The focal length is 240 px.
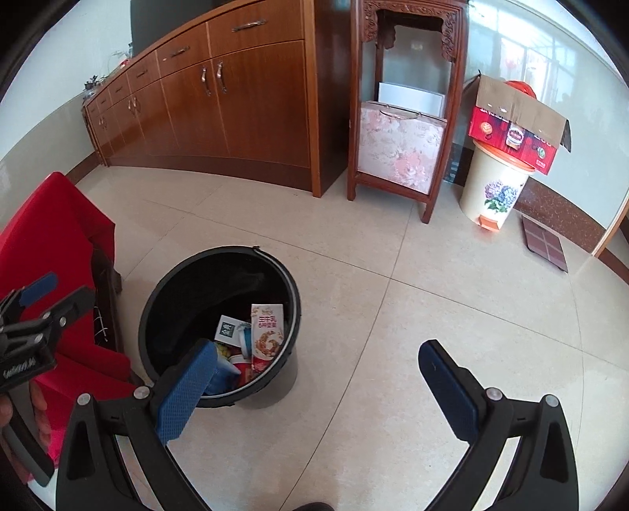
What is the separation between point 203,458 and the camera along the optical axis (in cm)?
34.3

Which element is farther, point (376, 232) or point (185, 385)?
point (376, 232)

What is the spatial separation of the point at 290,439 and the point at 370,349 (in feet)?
0.846

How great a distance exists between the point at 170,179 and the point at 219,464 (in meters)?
1.287

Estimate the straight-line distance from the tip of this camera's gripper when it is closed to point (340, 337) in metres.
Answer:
0.413

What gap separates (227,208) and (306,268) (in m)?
0.426

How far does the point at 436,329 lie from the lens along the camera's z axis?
0.519 metres

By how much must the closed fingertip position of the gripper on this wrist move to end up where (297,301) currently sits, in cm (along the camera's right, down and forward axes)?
(-2.6, 0.1, 16.9)

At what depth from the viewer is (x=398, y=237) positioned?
28.17 inches

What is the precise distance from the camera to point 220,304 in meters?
0.433

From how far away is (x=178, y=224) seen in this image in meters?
0.802

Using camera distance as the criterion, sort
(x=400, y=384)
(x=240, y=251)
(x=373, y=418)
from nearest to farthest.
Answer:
(x=240, y=251) → (x=373, y=418) → (x=400, y=384)

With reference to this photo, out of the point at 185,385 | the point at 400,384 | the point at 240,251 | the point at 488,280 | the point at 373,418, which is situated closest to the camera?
the point at 185,385

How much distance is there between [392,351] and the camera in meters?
0.494

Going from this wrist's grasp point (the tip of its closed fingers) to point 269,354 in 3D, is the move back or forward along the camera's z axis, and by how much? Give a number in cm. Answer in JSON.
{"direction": "forward", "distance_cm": 21.9}

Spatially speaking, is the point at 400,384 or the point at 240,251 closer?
the point at 240,251

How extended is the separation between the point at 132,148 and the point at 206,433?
69.65 inches

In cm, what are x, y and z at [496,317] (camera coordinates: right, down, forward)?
(49.1, 12.7, 52.0)

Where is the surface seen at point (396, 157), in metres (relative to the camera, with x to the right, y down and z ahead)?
(0.245, -0.351, 0.659)

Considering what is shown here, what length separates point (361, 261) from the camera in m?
0.658

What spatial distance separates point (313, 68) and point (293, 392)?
0.816 meters

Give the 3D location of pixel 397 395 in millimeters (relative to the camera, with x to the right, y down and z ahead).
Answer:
(165, 256, 432)

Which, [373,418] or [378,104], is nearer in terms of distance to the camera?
[373,418]

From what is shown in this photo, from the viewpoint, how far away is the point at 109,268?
0.564 metres

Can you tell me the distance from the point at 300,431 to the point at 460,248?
0.692 metres

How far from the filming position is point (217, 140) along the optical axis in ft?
2.777

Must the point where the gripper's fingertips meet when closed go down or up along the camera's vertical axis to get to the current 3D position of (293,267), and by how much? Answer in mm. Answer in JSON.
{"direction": "up", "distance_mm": 47}
